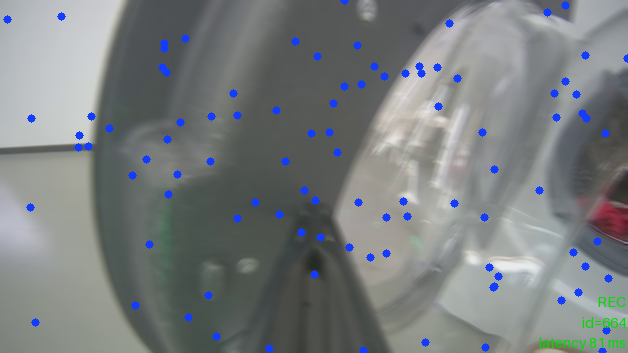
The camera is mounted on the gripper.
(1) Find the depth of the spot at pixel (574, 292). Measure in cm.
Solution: About 39.8 centimetres.
